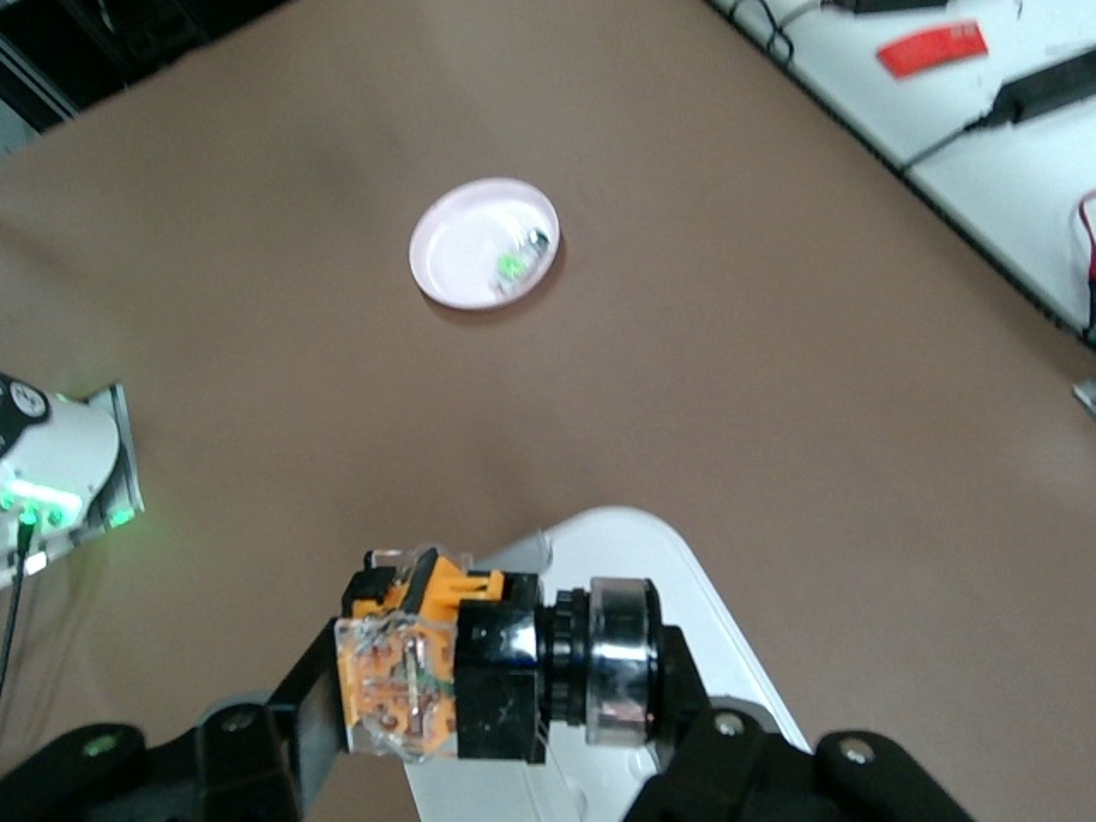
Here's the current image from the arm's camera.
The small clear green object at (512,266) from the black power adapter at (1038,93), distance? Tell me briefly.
60.6 centimeters or so.
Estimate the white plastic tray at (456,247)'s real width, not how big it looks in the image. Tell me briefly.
18.1 centimeters, roughly.
